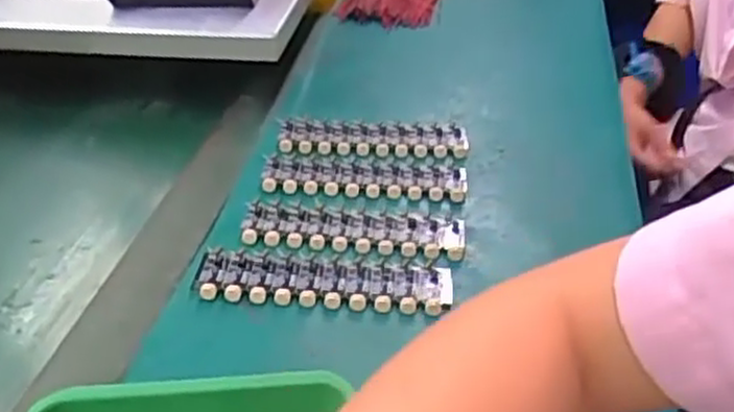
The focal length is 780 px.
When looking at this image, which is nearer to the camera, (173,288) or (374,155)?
(173,288)

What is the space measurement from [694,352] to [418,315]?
24.0 centimetres

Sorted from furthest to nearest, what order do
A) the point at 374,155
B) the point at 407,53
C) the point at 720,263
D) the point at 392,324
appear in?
the point at 407,53 → the point at 374,155 → the point at 392,324 → the point at 720,263

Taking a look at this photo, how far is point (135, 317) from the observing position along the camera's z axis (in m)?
0.481

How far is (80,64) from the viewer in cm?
71.8

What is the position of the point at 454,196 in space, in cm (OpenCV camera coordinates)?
(6.6, -0.7, 58.8)

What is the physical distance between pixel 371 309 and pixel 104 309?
164 mm

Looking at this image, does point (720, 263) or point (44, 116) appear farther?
point (44, 116)

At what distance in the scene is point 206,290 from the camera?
0.488 metres

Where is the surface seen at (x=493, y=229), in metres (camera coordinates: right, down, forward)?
(0.091, 0.018, 0.562)

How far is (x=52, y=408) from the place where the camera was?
38.1cm

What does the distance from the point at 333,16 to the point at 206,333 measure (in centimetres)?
50.5

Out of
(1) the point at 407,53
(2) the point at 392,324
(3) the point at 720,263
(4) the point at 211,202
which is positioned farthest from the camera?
(1) the point at 407,53

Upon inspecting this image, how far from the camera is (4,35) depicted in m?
0.711

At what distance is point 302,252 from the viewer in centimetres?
52.6

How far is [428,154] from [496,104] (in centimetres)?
12.3

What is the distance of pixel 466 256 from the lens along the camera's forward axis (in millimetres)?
533

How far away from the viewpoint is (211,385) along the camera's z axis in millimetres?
397

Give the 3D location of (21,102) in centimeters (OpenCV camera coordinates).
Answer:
(-32.7, -9.7, 73.2)

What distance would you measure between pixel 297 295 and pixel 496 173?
221 mm

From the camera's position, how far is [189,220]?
547mm

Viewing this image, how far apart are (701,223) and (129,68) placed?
0.576 m

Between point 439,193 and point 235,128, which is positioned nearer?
point 439,193
